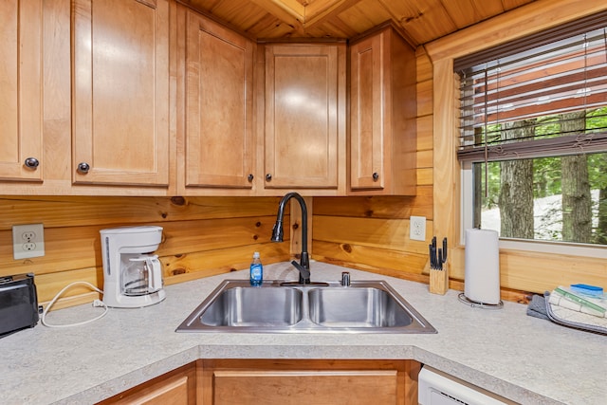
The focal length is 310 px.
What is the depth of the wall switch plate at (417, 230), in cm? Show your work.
Edges: (418, 216), (418, 241)
True size ≈ 11.9 cm
Size in pixels = 241 − 216 = 25 px
Distance = focal length × true size ÷ size in pixels = 310 × 11.9 ÷ 25 = 147.6 cm
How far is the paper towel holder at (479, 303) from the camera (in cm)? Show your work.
Edges: (457, 297), (503, 305)
True size ≈ 17.3 cm
Size in pixels = √((503 − 457)² + (305 − 297)²) = 47 px
Distance = focal length × true size ÷ size in pixels = 310 × 17.3 ÷ 47 = 114.1 cm
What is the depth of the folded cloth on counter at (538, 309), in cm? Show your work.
Edges: (537, 294), (537, 318)
True size ≈ 8.1 cm
Size in pixels = 318 − 294 = 24 px
Distance = focal length × true size ÷ size in pixels = 310 × 8.1 ÷ 24 = 104.6 cm
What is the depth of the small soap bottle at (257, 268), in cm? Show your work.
Edges: (256, 251), (256, 286)
True size ≈ 15.8 cm
Size in pixels = 286 − 251 = 35 px
Distance = focal length × true size ÷ size in pixels = 310 × 15.8 ÷ 35 = 139.9 cm
